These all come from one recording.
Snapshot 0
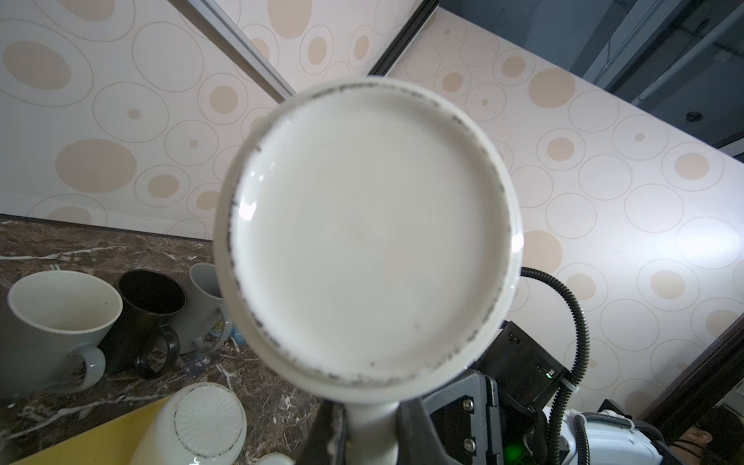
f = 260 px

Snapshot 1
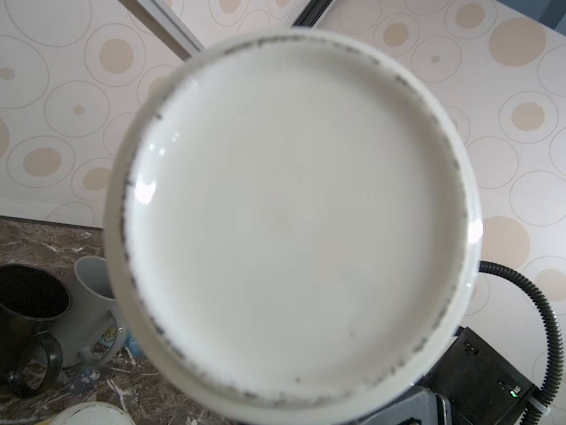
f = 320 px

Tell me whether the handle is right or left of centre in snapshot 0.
left

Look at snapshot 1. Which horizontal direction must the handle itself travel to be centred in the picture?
right

